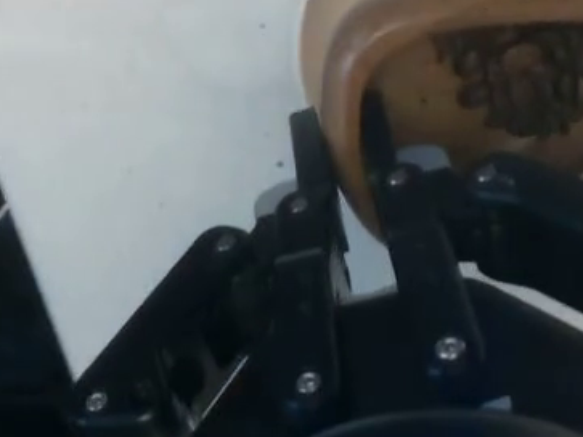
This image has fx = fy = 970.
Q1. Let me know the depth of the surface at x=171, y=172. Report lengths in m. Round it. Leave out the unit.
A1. 0.46

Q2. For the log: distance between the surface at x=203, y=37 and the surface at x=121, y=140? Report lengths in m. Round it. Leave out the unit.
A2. 0.07

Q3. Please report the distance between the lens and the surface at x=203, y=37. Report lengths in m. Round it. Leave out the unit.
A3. 0.41

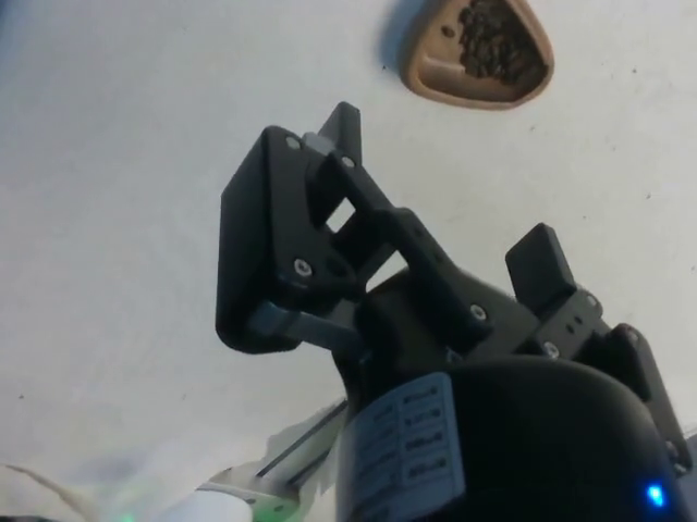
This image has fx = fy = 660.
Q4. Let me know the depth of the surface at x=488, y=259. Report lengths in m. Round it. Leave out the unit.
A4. 0.53

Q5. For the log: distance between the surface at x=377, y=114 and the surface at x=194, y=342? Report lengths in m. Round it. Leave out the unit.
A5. 0.25

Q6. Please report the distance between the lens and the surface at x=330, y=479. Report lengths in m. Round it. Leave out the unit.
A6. 0.72

